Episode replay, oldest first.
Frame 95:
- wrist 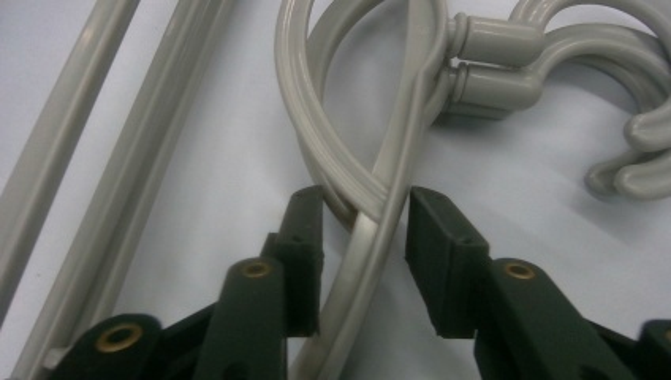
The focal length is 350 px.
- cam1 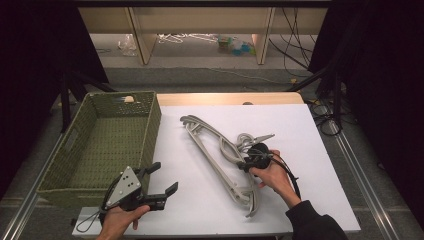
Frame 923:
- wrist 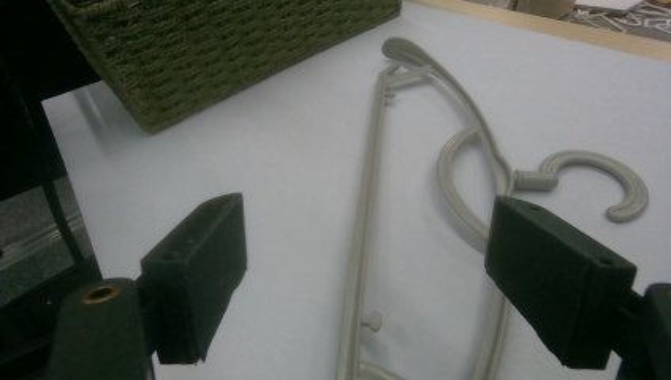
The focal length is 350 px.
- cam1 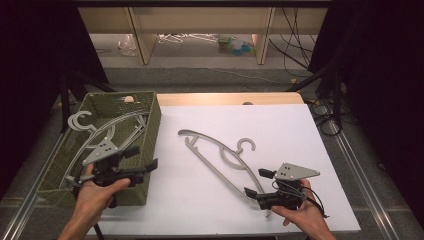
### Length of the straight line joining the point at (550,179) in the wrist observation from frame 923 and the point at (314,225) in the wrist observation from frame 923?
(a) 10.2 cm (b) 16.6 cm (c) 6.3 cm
b

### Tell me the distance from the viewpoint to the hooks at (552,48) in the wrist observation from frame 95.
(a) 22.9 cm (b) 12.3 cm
b

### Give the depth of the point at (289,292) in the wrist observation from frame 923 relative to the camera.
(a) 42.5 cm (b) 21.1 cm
b

